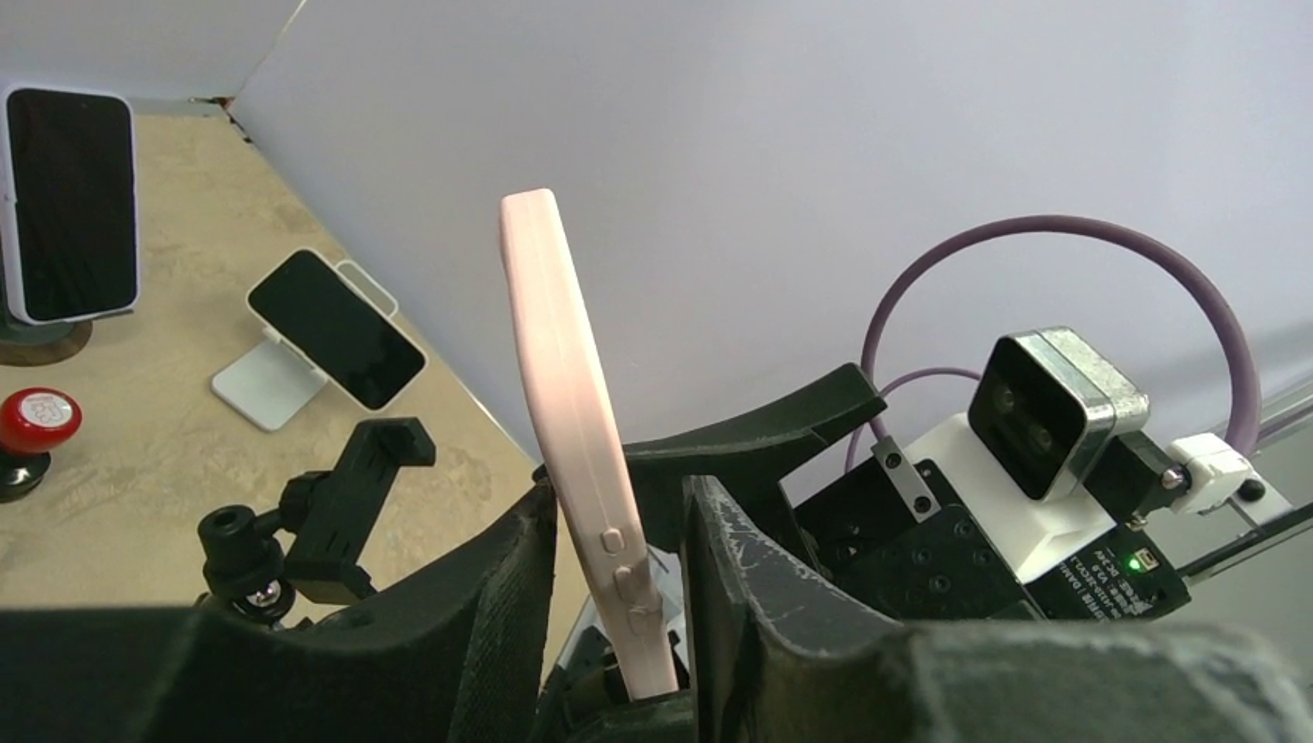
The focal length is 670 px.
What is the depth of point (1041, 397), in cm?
19.8
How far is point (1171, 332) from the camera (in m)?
0.683
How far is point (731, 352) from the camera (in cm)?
79.5
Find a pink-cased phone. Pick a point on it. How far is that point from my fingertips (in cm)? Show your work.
Where the fingertips would meet: pixel (631, 490), depth ≈ 14.8 cm
Pink-cased phone: pixel (567, 395), depth ≈ 9.8 cm
Forward = object depth - fingertip depth = 9.8 - 14.8 = -5.0 cm
Right of the fingertips ≈ -0.7 cm
Down from the fingertips ≈ -2.2 cm
Distance = √(forward² + right² + down²) = √((-5.0)² + (-0.7)² + (-2.2)²) = 5.5 cm
